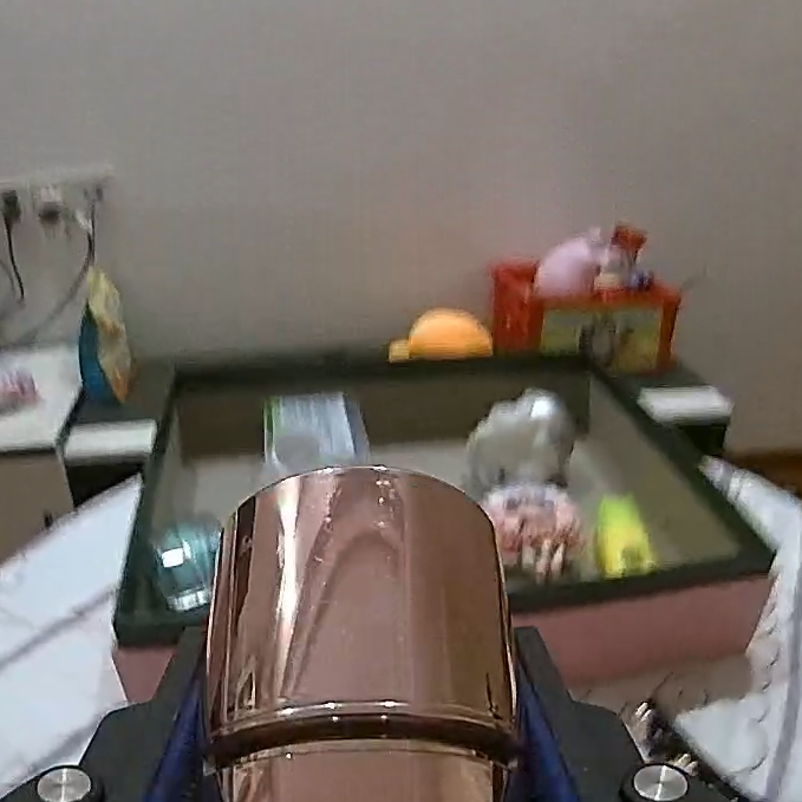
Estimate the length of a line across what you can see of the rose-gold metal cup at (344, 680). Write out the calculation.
Real span ≈ 3.9 cm
Opposite edges: (207, 680), (513, 680)
Apparent span = 513 - 207 = 306 px
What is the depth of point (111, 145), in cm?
119.1
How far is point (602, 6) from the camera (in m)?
1.16
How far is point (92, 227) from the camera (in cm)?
124.6
